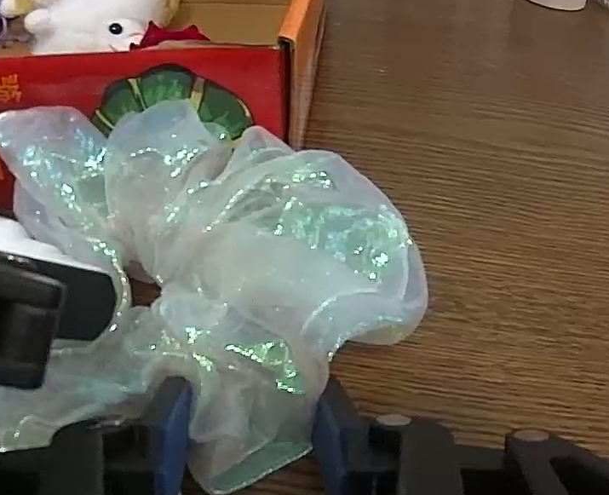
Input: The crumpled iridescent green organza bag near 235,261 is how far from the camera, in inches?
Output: 6 inches, roughly.
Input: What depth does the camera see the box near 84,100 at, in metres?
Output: 0.19 metres from the camera.
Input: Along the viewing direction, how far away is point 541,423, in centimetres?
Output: 17 centimetres from the camera.
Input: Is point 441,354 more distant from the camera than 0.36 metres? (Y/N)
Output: N
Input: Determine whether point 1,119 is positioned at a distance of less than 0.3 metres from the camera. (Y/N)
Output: Y
